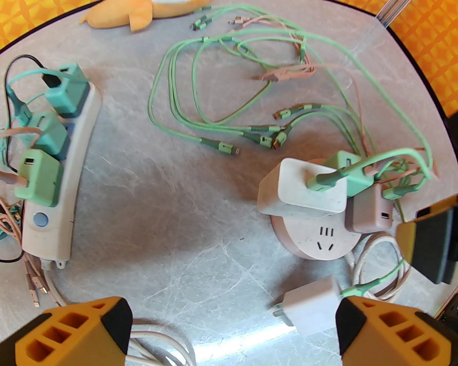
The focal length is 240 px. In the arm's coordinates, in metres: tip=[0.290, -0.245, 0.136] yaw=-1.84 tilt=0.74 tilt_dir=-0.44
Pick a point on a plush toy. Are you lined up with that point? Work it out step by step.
Plush toy: pixel (121, 14)
Where the gripper would land if lowered straight down: (193, 274)
Gap right in the picture ≈ -0.119 m
Gap up in the picture ≈ 0.310 m
Picture right, in the arm's axes = (cos(yaw), sin(yaw)) = (cos(-1.84), sin(-1.84)) = (-0.266, -0.964)
Picture up, in the arm's axes = (-sin(yaw), cos(yaw)) = (0.964, -0.266)
Move = gap right · picture right + gap up · picture up = -0.119 · (-0.266, -0.964) + 0.310 · (0.964, -0.266) = (0.330, 0.032) m
Target = tip + move = (0.290, -0.245) + (0.330, 0.032) = (0.620, -0.213) m
Distance to move = √(0.330² + 0.032²) = 0.332 m
Lined up (within 0.02 m)? 0.332 ≥ 0.02, so no
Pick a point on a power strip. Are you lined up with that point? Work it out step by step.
Power strip: pixel (82, 150)
Where the gripper would land if lowered straight down: (193, 274)
Gap right in the picture ≈ -0.118 m
Gap up in the picture ≈ 0.114 m
Picture right, in the arm's axes = (cos(yaw), sin(yaw)) = (cos(-1.84), sin(-1.84)) = (-0.266, -0.964)
Picture up, in the arm's axes = (-sin(yaw), cos(yaw)) = (0.964, -0.266)
Move = gap right · picture right + gap up · picture up = -0.118 · (-0.266, -0.964) + 0.114 · (0.964, -0.266) = (0.141, 0.083) m
Target = tip + move = (0.290, -0.245) + (0.141, 0.083) = (0.431, -0.162) m
Distance to move = √(0.141² + 0.083²) = 0.164 m
Lined up (within 0.02 m)? 0.164 ≥ 0.02, so no
